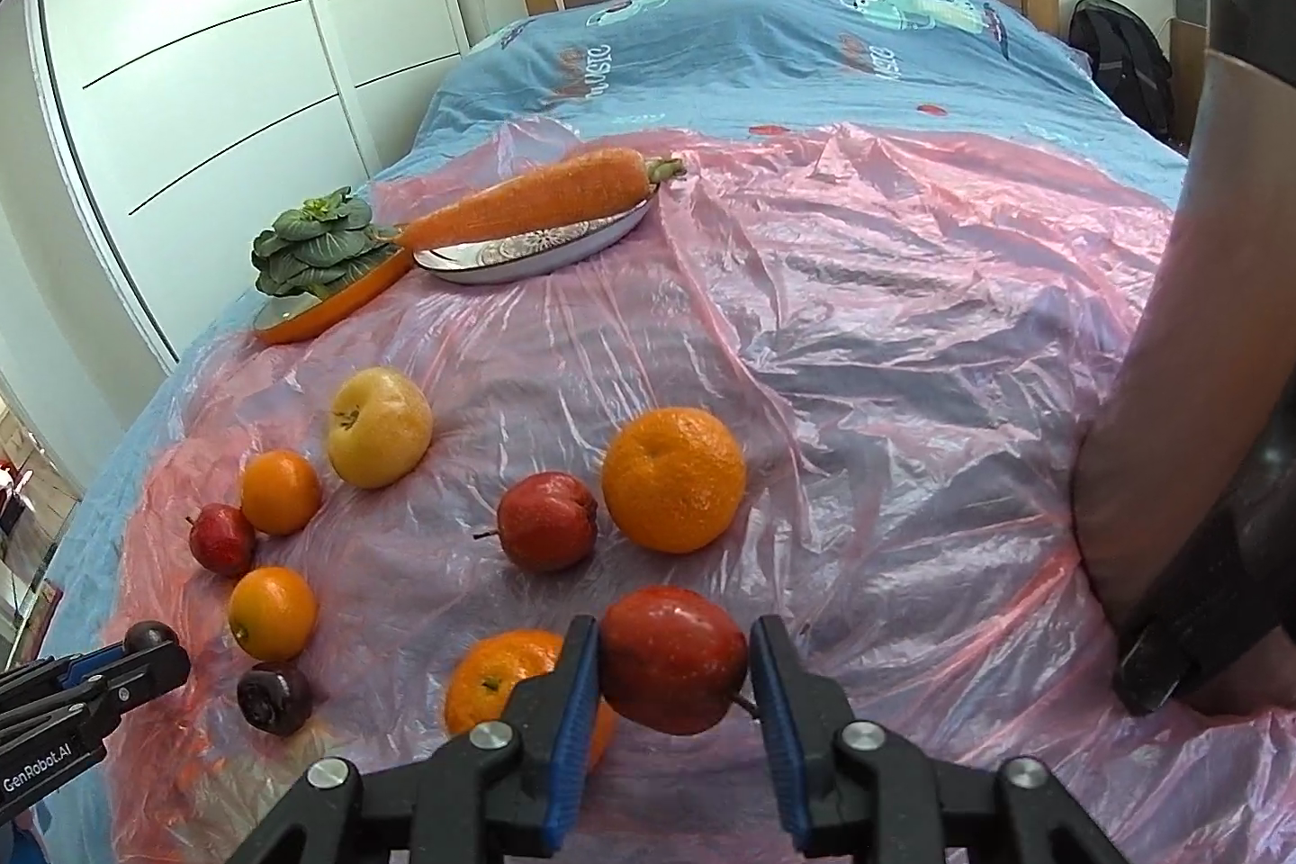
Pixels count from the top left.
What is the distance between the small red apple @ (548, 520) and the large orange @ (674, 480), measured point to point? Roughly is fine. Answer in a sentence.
That's roughly 4 cm.
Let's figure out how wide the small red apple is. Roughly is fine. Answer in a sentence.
I'd estimate 3 cm.
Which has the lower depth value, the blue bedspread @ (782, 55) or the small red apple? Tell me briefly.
Going with the small red apple.
